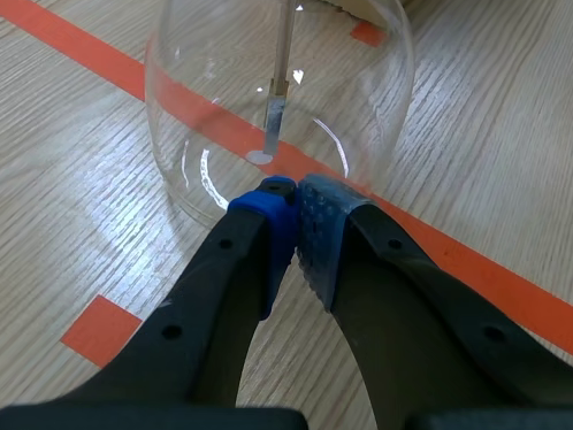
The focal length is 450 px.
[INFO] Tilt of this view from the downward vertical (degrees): 31
